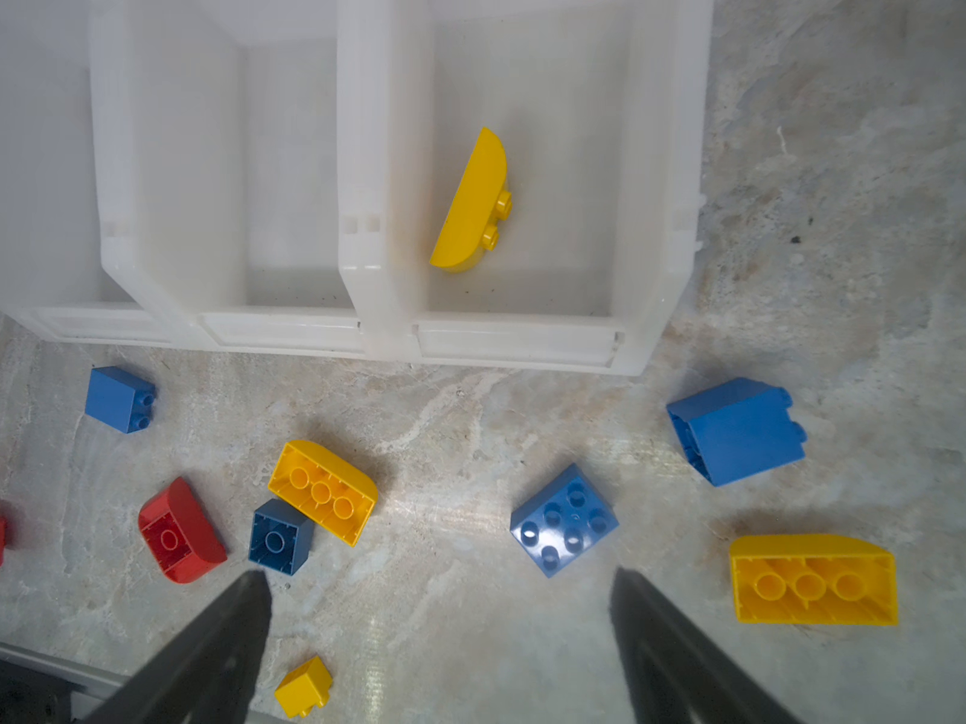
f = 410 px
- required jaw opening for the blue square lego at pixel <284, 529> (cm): 3.8
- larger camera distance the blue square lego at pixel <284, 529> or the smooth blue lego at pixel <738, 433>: blue square lego
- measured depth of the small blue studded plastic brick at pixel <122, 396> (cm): 27.5
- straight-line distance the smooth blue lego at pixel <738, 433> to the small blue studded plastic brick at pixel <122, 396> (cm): 36.3
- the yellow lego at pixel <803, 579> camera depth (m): 0.195
